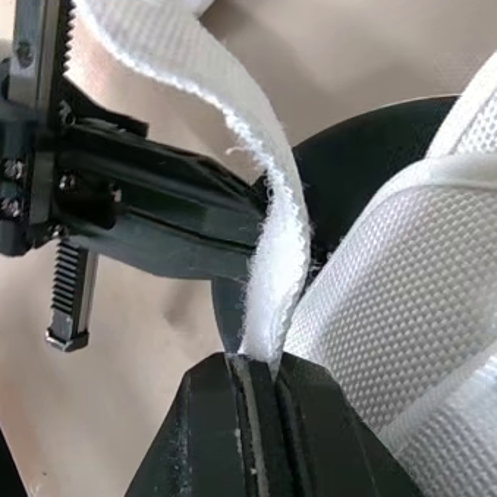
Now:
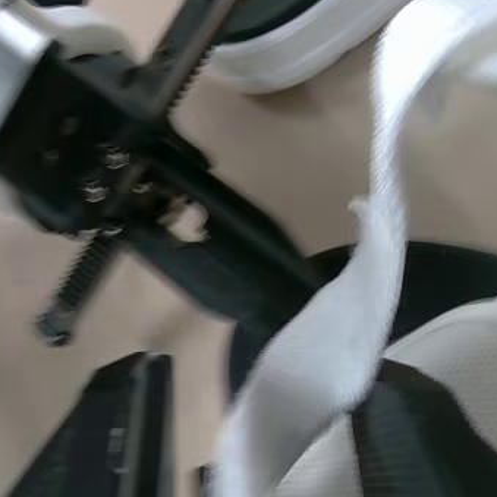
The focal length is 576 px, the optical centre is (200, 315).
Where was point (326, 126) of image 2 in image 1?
[256, 31]
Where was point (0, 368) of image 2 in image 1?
[65, 382]
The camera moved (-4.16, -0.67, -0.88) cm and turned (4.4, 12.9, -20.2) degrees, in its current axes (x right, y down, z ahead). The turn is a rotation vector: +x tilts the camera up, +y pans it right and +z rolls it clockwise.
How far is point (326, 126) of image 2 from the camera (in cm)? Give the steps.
In image 1: (256, 31)
Lens distortion: small
Corrected for the turn = (256, 31) rotated by (-4.4, -12.9, 20.2) degrees = (212, 100)
Parallax in x = 212 − 326 = -114 px
Pixels from centre = 212 − 200 = 12 px
Depth = (focal length × move right − pixels from centre × move ahead) / parallax = (576 × (-4.16) − 12 × (-0.88)) / (-114) = (-2396.16 − (-10.56)) / (-114) = -2385.6 / (-114) = 20.9 cm
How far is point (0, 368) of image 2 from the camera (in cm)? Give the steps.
In image 1: (65, 382)
Lens distortion: small
Corrected for the turn = (65, 382) rotated by (-4.4, -12.9, 20.2) degrees = (-107, 354)
Parallax in x = -107 − 0 = -107 px
Pixels from centre = -107 − 200 = -307 px
Depth = (focal length × move right − pixels from centre × move ahead) / parallax = (576 × (-4.16) − (-307) × (-0.88)) / (-107) = (-2396.16 − 270.16) / (-107) = -2666.32 / (-107) = 24.9 cm
